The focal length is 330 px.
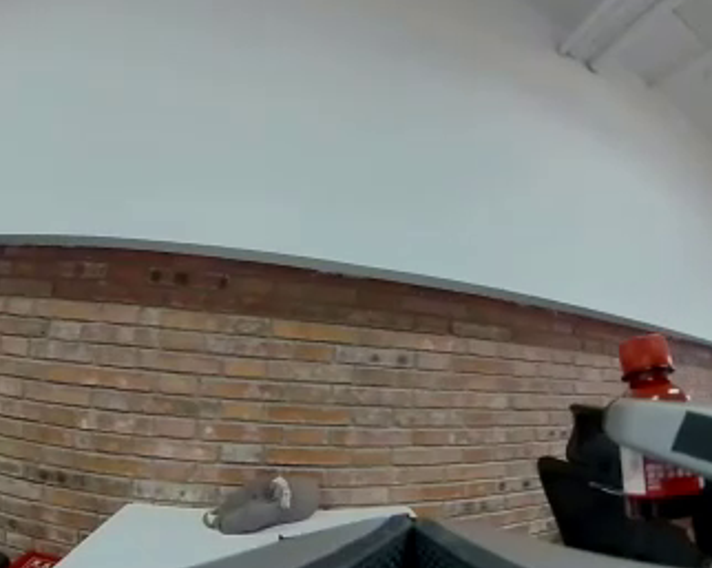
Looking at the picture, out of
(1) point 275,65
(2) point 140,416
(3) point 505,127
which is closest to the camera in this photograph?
(2) point 140,416

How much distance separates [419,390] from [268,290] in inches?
20.80

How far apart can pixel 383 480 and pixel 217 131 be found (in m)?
1.09

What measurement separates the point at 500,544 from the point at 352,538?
0.04m

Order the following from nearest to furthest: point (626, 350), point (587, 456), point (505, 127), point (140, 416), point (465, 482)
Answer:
1. point (626, 350)
2. point (587, 456)
3. point (140, 416)
4. point (465, 482)
5. point (505, 127)

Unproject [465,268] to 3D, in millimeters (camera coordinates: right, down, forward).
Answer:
(312, -51, 935)

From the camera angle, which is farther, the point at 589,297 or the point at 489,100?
the point at 489,100

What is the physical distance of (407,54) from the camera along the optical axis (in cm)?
112.0

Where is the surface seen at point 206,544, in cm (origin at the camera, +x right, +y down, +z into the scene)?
(-34.4, 53.5, 55.9)

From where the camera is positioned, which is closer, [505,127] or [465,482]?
[465,482]

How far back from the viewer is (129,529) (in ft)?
1.87

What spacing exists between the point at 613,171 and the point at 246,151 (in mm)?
1464

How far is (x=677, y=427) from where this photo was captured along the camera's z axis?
0.315 ft

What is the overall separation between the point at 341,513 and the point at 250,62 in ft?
4.46

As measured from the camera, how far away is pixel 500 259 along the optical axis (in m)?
0.97

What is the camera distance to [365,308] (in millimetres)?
989

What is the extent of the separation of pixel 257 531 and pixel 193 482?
24.7 cm

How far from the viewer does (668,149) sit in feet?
4.78

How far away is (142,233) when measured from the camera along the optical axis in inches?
31.18

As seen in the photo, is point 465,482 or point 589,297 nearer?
point 465,482

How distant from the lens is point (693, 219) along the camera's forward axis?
1361mm

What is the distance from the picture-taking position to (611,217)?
1152 mm

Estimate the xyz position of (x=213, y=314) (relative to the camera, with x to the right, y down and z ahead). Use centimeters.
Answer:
(-39.5, 7.6, 90.6)
